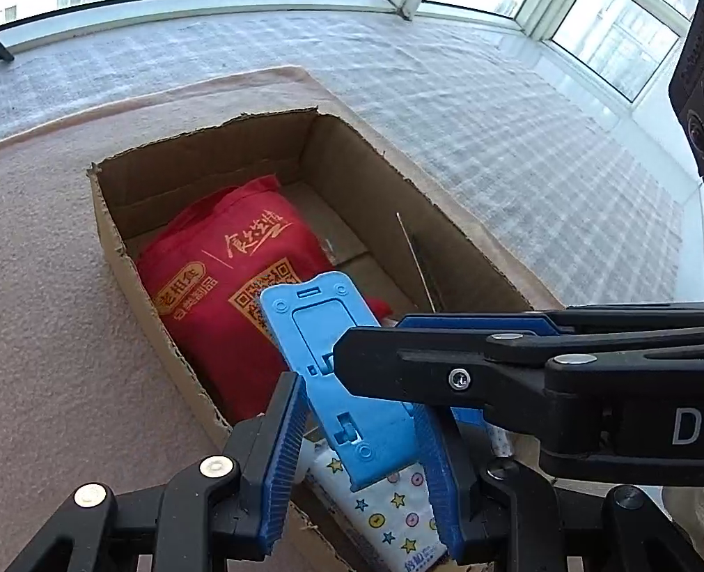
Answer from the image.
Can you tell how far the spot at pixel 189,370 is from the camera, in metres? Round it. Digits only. 0.15
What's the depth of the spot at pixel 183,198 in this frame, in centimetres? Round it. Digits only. 25
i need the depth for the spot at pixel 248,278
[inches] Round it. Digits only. 8
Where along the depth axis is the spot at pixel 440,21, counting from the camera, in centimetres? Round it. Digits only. 81
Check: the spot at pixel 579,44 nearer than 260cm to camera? yes
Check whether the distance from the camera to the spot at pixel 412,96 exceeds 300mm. yes
